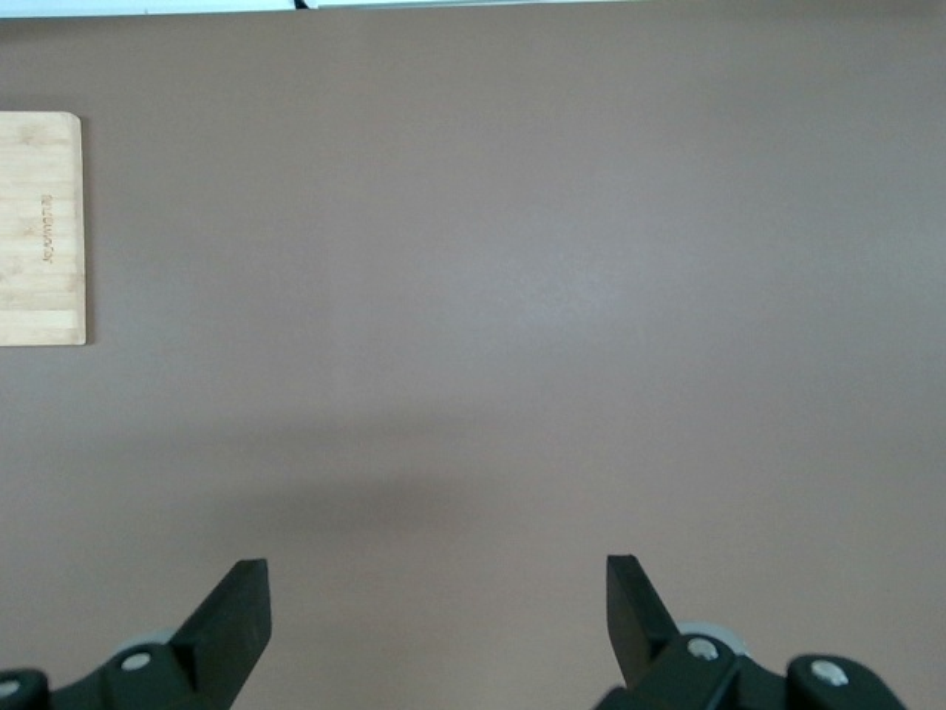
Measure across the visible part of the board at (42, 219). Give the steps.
Real size ≈ 23.9 cm
Edges: (42, 113), (42, 343)
Apparent size = 343 - 113 = 230 px
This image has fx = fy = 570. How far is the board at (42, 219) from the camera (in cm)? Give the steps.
Depth = focal length × real size / apparent size = 570 × 23.9 / 230 = 59.2 cm
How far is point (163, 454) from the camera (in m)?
0.61
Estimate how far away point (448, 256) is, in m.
0.61
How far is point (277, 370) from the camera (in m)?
0.61
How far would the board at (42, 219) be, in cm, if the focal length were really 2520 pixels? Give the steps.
Depth = focal length × real size / apparent size = 2520 × 23.9 / 230 = 261.9 cm
